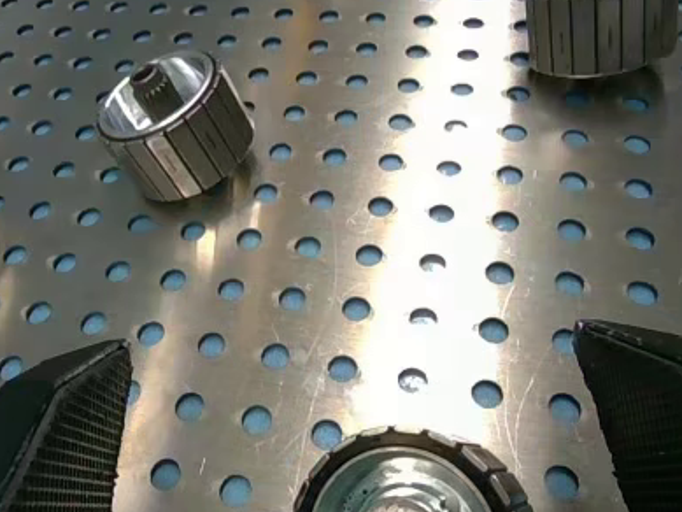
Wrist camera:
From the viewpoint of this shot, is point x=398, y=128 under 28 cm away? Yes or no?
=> Yes.
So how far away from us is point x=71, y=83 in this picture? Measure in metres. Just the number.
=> 0.223
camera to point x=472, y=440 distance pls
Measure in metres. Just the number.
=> 0.141
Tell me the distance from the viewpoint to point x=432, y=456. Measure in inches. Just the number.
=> 4.8
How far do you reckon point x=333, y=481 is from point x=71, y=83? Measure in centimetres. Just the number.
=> 16.7
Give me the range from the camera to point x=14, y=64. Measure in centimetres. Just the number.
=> 23.2
